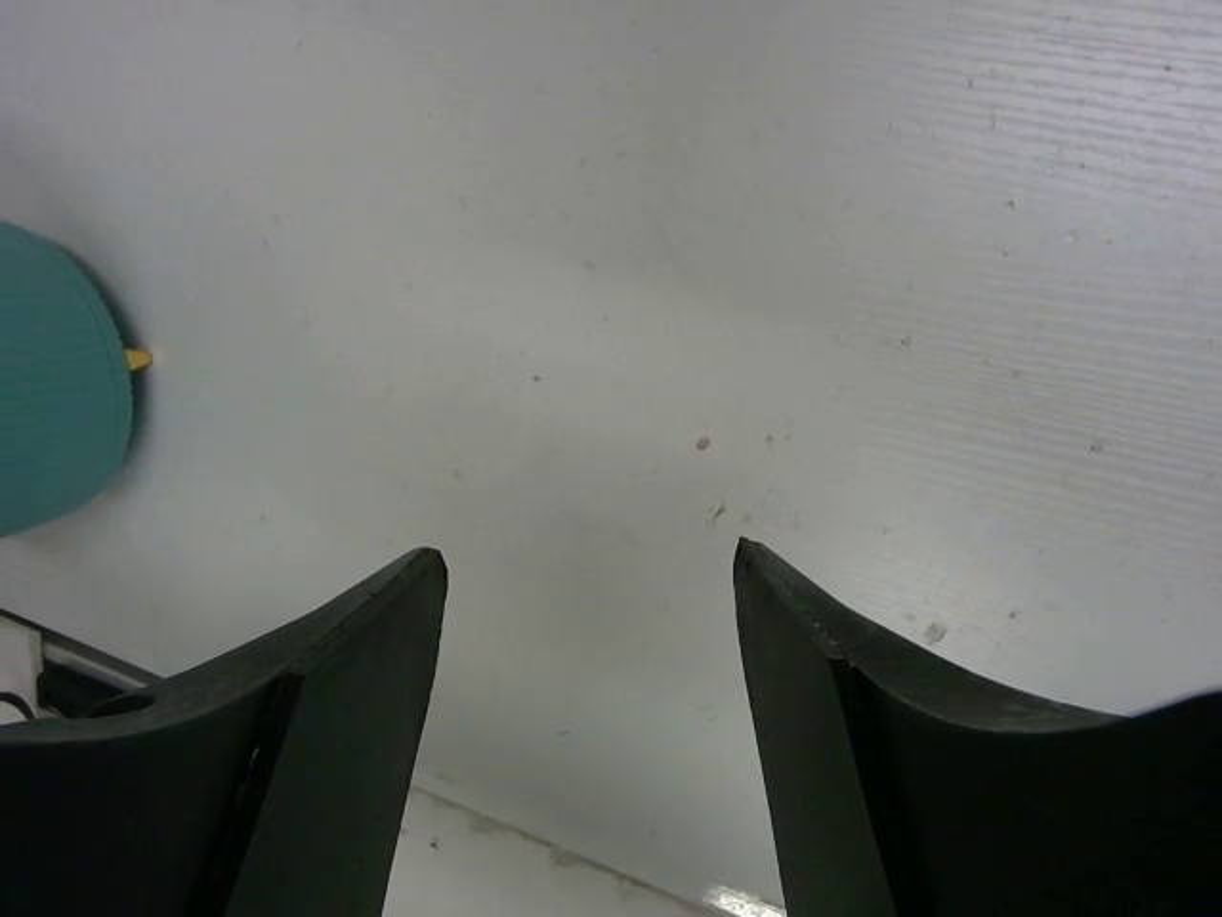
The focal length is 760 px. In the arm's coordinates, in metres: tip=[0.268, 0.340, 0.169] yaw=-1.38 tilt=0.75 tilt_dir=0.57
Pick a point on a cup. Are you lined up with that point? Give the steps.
Cup: pixel (48, 383)
Going straight down, the gripper lands at: (728, 446)
Error right in the picture ~ -0.268 m
Error up in the picture ~ 0.025 m
Picture right, in the arm's axes = (cos(yaw), sin(yaw)) = (cos(-1.38), sin(-1.38)) = (0.190, -0.982)
Picture up, in the arm's axes = (-sin(yaw), cos(yaw)) = (0.982, 0.190)
Move = error right * picture right + error up * picture up = -0.268 * (0.190, -0.982) + 0.025 * (0.982, 0.190) = (-0.026, 0.268) m
Goal = tip + move = (0.268, 0.340) + (-0.026, 0.268) = (0.242, 0.608) m
Distance to move = sqrt((-0.026)**2 + 0.268**2) = 0.269 m
Lined up (within 0.02 m)? 0.269 >= 0.02, so no
